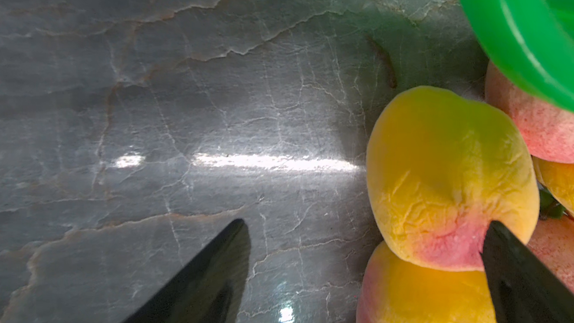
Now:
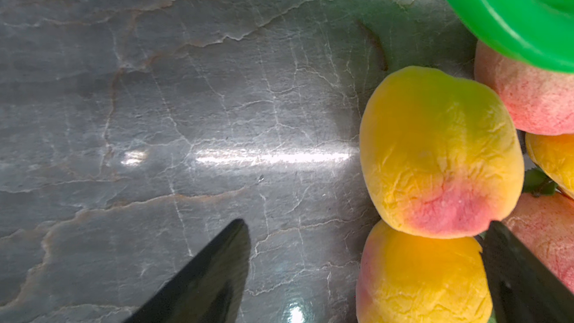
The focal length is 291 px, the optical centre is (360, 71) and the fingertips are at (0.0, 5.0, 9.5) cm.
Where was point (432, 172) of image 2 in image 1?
[446, 206]
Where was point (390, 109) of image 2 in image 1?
[401, 133]
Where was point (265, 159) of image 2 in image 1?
[266, 177]
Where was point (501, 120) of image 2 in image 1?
[518, 150]
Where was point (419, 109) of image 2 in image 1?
[432, 135]
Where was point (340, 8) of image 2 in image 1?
[350, 23]
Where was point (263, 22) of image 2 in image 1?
[269, 36]
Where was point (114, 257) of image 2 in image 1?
[104, 279]
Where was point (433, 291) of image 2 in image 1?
out of view
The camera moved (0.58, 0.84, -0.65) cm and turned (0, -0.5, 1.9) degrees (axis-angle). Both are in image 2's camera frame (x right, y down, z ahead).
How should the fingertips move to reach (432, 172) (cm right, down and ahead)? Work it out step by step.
In image 1: (446, 206)
Lens distortion: small
With the camera's turn undone = (446, 206) rotated by (0, 0.5, -1.9) degrees = (453, 203)
Shift in y = 203 - 172 = 31 px
Pixels from centre = 203 - 71 = 132 px
Depth = (focal length · move down - pixels from centre · move ahead) / shift = (291 · 0.84 - 132 · (-0.65)) / 31 = (244.44 - (-85.8)) / 31 = 330.24 / 31 = 10.7 cm
Right of the camera ≈ 2.6 cm
Down from the camera ≈ 3.5 cm
Offset = (right, down, depth) - fingertips = (2.6, 3.5, 10.7) - (0.0, 5.0, 9.5) = (2.6, -1.5, 1.2) cm
Is that point where the fingertips would close? no
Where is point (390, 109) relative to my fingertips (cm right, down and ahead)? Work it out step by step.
In image 1: (401, 133)
Lens distortion: small
With the camera's turn undone = (401, 133) rotated by (0, 0.5, -1.9) degrees = (406, 132)
Shift in y = 132 - 109 = 23 px
Pixels from centre = 132 - 71 = 61 px
Depth = (focal length · move down - pixels from centre · move ahead) / shift = (291 · 0.84 - 61 · (-0.65)) / 23 = (244.44 - (-39.65)) / 23 = 284.09 / 23 = 12.4 cm
Right of the camera = (x - centre x) · depth / focal length = (390 - 360) · 12.4 / 291 = 1.3 cm
Down from the camera = (y - centre y) · depth / focal length = (109 - 71) · 12.4 / 291 = 1.6 cm
Offset = (right, down, depth) - fingertips = (1.3, 1.6, 12.4) - (0.0, 5.0, 9.5) = (1.3, -3.4, 2.9) cm
Is that point where the fingertips would close? no
